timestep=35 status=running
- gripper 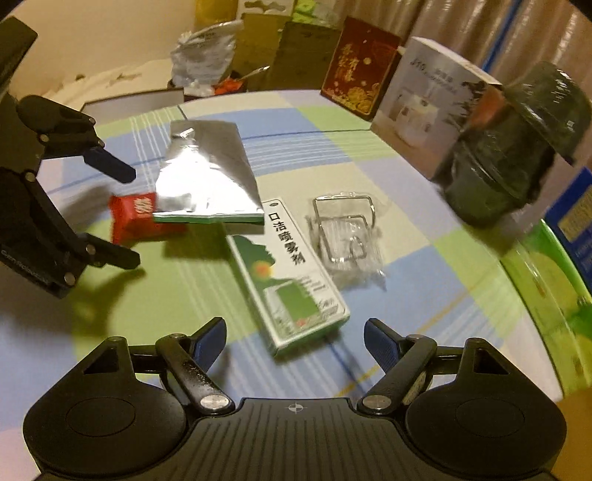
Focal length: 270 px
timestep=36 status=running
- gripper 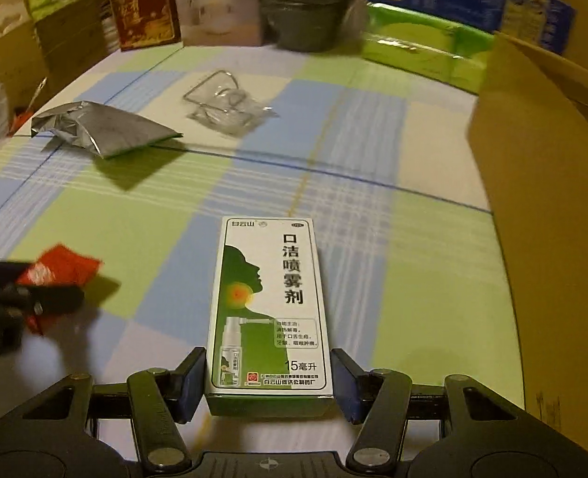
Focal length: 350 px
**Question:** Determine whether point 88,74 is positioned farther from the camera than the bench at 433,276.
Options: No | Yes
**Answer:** Yes

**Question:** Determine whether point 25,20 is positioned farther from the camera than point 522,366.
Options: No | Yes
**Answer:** Yes

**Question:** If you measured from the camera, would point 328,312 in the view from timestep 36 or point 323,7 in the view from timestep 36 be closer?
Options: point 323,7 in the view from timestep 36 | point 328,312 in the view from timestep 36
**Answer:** point 328,312 in the view from timestep 36

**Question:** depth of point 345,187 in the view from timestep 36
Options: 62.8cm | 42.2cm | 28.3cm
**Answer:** 28.3cm

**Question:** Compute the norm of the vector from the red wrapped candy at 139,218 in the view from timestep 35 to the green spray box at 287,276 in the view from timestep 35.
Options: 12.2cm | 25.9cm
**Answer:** 12.2cm

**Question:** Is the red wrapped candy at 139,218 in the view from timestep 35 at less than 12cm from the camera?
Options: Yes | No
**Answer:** No

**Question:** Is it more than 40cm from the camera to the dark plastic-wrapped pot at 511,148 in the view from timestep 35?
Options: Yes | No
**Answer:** No

